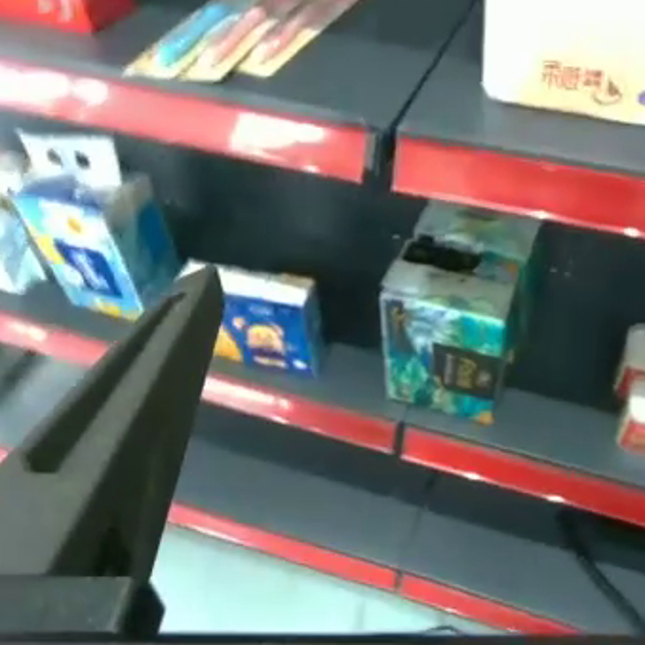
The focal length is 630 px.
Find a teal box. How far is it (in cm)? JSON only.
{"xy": [99, 229], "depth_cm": 70.8}
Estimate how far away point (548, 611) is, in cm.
92.2
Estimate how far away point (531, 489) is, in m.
0.731
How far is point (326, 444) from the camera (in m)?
1.105
